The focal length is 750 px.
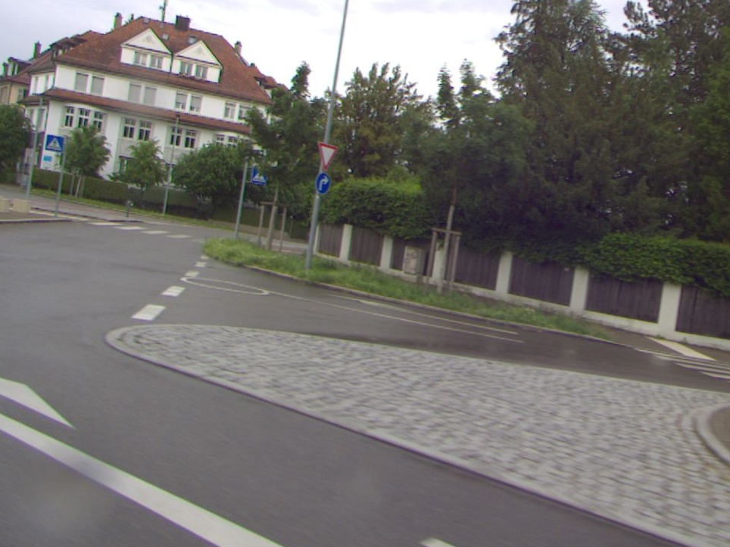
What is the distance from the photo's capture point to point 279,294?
17.1 meters

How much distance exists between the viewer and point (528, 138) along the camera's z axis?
74.5ft

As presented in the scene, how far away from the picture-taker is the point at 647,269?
20.6 m

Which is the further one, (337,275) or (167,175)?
(167,175)

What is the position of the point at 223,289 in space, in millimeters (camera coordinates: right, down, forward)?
(-2896, 308, 16691)

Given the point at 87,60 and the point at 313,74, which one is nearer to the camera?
the point at 313,74

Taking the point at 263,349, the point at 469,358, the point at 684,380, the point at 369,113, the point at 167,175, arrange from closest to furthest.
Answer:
the point at 263,349
the point at 469,358
the point at 684,380
the point at 369,113
the point at 167,175

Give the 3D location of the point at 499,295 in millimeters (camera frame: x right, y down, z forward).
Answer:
(4490, 714, 24617)

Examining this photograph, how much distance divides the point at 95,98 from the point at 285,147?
49.9 metres

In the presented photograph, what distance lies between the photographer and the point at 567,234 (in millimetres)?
22325

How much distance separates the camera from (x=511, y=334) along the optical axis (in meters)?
16.4

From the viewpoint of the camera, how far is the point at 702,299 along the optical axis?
20.4 meters

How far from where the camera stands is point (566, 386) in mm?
10060

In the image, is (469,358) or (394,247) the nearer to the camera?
(469,358)

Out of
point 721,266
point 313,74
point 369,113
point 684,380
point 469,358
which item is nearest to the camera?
point 469,358

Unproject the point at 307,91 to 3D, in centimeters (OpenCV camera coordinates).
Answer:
(-190, -607, 2640)

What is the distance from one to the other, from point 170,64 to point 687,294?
6121 centimetres

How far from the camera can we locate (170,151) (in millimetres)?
72170

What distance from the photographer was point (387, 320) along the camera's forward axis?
50.5ft

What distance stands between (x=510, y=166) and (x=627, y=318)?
6.03 meters

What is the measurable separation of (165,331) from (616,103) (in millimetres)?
15407

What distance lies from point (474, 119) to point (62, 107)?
2332 inches

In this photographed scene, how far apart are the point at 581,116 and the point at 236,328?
1491 centimetres
